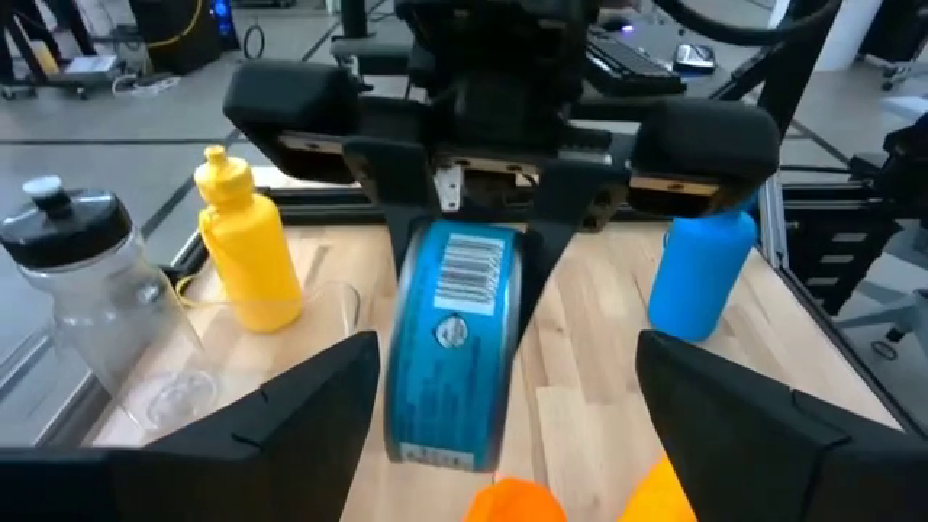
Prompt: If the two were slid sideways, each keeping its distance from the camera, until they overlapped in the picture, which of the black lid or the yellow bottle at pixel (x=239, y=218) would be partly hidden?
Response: The yellow bottle

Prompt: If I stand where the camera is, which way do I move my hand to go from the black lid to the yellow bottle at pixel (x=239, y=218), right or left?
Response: Right

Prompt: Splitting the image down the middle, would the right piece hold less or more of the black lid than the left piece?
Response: Less

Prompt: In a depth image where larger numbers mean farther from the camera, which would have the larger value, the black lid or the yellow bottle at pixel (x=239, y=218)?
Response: The yellow bottle

